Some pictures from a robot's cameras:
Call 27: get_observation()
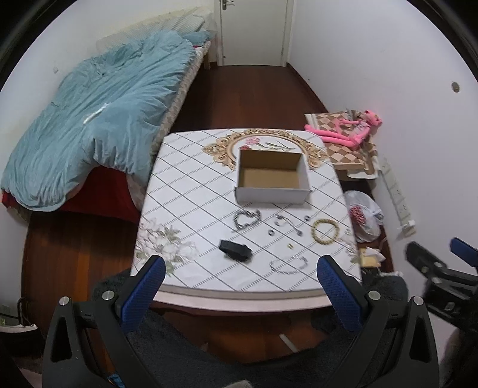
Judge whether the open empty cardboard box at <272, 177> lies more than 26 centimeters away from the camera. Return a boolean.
true

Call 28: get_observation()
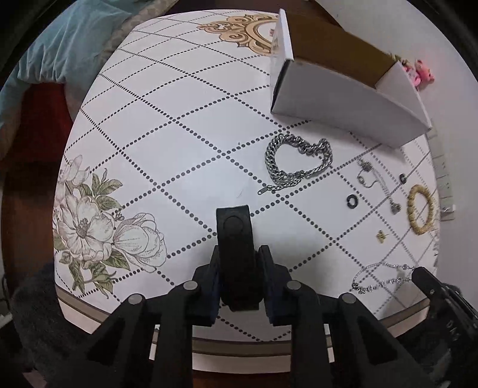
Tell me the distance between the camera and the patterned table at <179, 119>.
16.2 centimeters

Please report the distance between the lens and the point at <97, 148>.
15.0 centimeters

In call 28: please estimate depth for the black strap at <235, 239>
9.7 centimeters

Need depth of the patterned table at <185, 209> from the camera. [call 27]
45.7 centimeters

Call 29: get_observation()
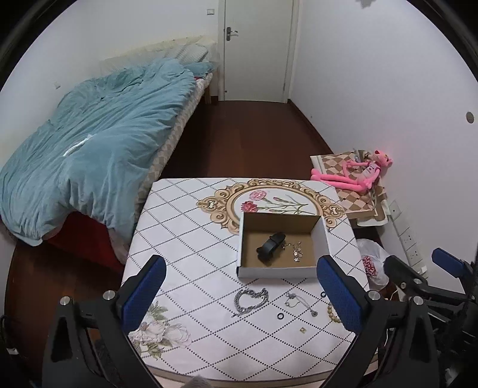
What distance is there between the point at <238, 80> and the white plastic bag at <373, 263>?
232.7 centimeters

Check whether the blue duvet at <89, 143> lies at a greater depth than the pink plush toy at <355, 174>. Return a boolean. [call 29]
false

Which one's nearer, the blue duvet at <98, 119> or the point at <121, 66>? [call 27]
the blue duvet at <98, 119>

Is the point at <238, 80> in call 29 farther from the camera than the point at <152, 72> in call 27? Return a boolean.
true

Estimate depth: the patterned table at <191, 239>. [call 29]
40.4 centimeters

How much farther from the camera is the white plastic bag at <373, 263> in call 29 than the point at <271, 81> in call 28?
45.0 centimeters

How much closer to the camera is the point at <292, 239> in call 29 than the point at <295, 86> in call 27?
126.1 centimeters

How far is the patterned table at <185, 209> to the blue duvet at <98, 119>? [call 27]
41.1 centimeters

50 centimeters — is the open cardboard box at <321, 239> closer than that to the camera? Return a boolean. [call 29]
true

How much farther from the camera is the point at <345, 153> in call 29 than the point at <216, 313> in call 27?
63.5 centimeters

